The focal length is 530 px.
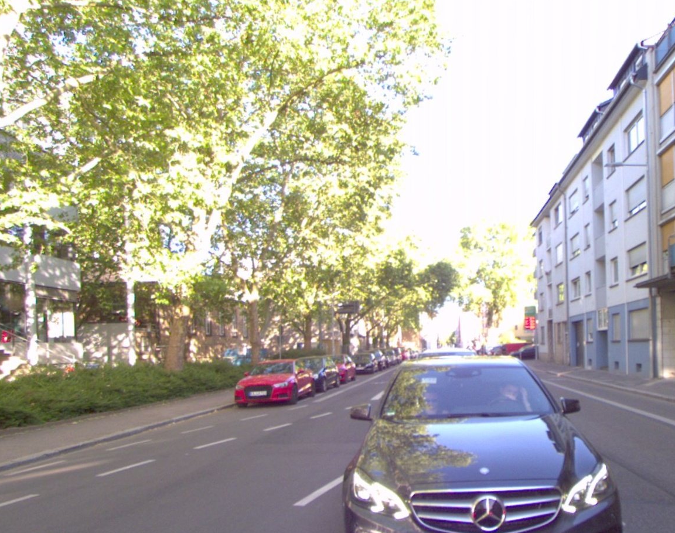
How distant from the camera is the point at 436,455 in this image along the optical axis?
361 centimetres

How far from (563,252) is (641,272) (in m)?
14.7

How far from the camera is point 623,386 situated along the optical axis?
1760 centimetres

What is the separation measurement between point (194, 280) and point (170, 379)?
11.4ft

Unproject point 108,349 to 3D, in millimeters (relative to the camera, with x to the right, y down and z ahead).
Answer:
(-16899, 6771, 44346)

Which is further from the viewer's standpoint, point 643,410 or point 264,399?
point 264,399

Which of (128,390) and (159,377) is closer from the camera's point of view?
(128,390)

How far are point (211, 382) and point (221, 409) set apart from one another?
4.49 meters

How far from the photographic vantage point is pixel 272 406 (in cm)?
1752

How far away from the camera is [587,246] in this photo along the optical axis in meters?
30.2

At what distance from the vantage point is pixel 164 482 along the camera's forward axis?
748 cm

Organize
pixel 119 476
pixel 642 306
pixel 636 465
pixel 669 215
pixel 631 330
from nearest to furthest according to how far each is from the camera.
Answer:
1. pixel 636 465
2. pixel 119 476
3. pixel 669 215
4. pixel 642 306
5. pixel 631 330

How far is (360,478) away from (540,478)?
1.19 meters

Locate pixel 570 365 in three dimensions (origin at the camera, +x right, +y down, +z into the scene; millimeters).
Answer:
(15864, 6568, 33316)

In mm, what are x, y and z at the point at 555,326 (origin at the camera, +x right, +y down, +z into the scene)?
(16931, 4480, 38479)

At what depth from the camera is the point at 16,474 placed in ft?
29.5

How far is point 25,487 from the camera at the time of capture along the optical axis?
801cm

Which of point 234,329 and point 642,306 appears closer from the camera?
point 642,306

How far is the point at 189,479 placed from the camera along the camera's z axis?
7.48 metres

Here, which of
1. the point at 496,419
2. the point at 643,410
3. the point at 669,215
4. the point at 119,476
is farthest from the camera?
the point at 669,215

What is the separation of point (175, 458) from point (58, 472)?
5.57 ft

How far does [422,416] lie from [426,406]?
1.02m

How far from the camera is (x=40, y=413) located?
42.9 feet
